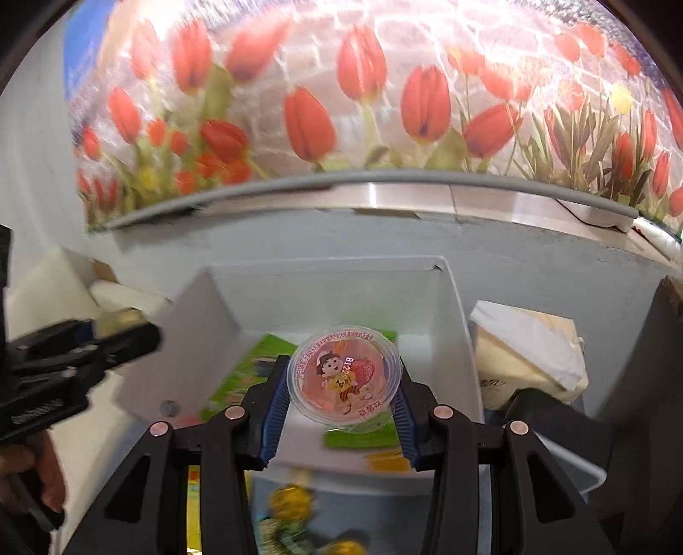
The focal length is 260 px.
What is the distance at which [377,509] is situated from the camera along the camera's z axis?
0.18m

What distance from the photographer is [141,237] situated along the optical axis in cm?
56.1

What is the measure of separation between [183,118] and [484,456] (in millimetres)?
481

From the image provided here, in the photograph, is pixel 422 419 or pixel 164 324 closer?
pixel 422 419

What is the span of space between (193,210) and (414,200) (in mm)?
421

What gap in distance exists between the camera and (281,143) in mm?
298

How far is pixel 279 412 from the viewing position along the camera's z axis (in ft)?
0.28

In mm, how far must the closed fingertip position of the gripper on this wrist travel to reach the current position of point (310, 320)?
208

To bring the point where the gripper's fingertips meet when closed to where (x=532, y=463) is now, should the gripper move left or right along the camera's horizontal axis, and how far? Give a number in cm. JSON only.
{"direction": "right", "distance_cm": 5.6}

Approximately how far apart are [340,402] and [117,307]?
3.432 ft

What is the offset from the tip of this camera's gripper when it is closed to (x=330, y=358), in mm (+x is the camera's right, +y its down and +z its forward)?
(-4, -10, -23)

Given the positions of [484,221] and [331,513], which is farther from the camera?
[484,221]

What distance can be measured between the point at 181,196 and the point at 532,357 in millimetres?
528

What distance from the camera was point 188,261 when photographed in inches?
21.54

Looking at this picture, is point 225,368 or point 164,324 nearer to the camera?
point 164,324

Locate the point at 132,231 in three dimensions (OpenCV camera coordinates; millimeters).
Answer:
(-576, -181, 560)

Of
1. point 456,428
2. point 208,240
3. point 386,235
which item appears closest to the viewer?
point 456,428

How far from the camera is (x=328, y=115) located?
26.2cm

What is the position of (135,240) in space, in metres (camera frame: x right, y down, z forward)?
(-0.579, -0.156, 0.581)

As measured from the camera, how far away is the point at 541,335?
169 millimetres

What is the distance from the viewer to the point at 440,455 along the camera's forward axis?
2.42 inches

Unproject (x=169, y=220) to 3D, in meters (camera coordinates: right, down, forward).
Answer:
(-0.373, -0.166, 0.485)

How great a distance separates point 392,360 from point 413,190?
353mm

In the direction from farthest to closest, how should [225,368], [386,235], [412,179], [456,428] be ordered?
1. [386,235]
2. [225,368]
3. [412,179]
4. [456,428]

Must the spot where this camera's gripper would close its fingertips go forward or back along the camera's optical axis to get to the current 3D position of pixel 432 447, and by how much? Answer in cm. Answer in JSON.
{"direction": "back", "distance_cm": 6.5}

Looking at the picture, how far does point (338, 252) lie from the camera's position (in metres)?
0.41

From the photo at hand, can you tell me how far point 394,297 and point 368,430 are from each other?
146mm
